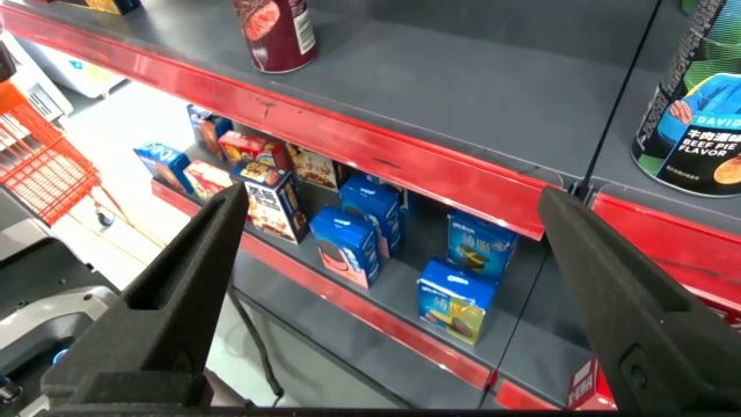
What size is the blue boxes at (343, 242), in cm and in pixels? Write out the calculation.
Real span ≈ 13.4 cm
Edge pixels: (310, 224), (380, 262)
Apparent span = √((380 − 310)² + (262 − 224)²) = 80 px
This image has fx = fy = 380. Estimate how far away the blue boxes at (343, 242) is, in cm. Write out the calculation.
Distance = focal length × real span ÷ apparent span = 380 × 13.4 ÷ 80 = 63.6 cm
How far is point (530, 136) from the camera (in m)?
0.273
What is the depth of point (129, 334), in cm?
7.2
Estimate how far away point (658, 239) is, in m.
0.231
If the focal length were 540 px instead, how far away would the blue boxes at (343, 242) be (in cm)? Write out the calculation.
Distance = focal length × real span ÷ apparent span = 540 × 13.4 ÷ 80 = 90.5 cm
